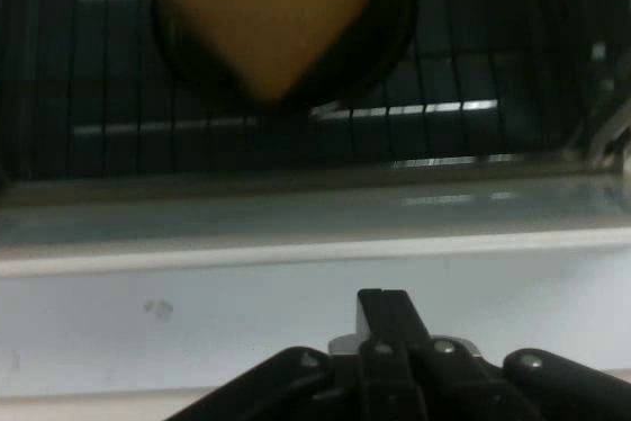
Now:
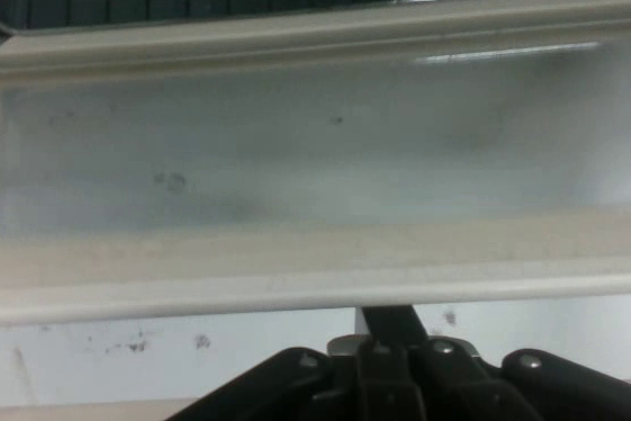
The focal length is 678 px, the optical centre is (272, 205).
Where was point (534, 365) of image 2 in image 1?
on the gripper
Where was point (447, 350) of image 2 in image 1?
on the gripper
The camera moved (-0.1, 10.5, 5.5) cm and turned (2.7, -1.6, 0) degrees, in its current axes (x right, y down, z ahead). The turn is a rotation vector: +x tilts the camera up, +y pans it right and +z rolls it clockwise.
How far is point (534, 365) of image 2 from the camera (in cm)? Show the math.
Match in image 1: it moves with the camera, so can't triangulate
Depth by eye ≈ 13.3 cm
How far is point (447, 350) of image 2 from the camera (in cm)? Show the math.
Match in image 1: it moves with the camera, so can't triangulate
Depth by eye ≈ 13.8 cm
